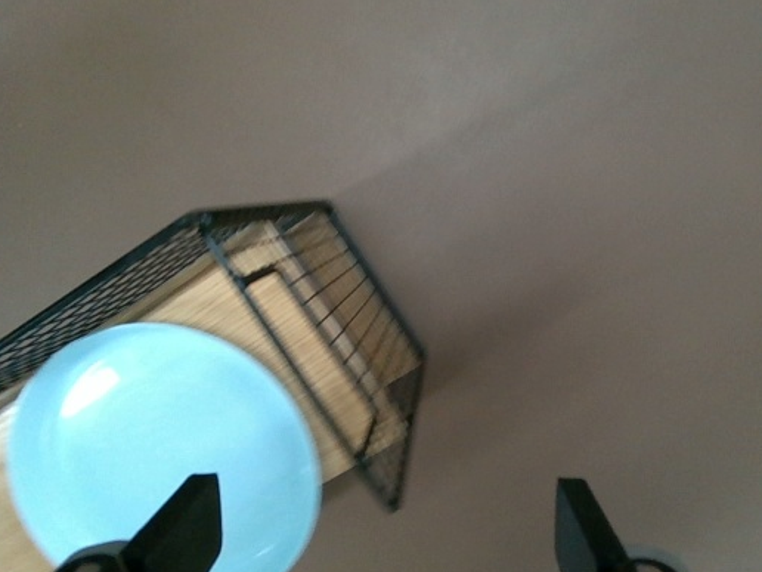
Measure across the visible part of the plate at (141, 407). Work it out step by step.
Real size ≈ 17.2 cm
Opposite edges: (17, 405), (315, 519)
Size in pixels = √((315 − 17)² + (519 − 405)²) = 319 px
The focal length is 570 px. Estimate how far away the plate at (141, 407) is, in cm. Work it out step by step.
Depth = focal length × real size ÷ size in pixels = 570 × 17.2 ÷ 319 = 30.7 cm
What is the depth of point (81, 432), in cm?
31.8
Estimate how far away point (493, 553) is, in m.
0.531
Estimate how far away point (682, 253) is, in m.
0.475
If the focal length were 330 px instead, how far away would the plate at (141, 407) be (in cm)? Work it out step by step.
Depth = focal length × real size ÷ size in pixels = 330 × 17.2 ÷ 319 = 17.8 cm
